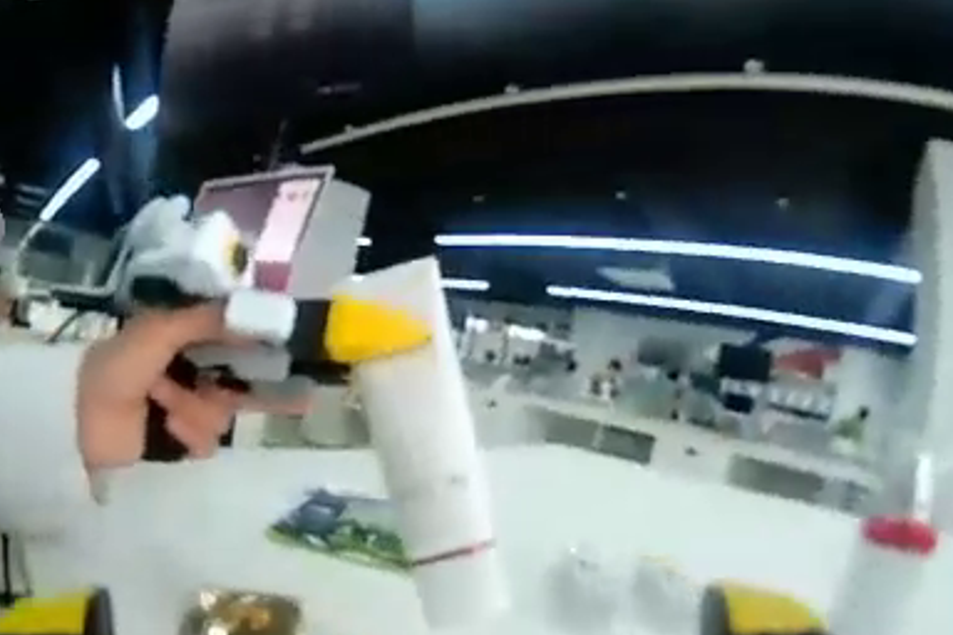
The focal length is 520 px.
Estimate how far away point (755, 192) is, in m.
3.27
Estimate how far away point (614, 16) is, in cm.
212.0
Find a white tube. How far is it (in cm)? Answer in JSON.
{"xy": [415, 393], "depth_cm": 24.7}
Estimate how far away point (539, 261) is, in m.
5.35
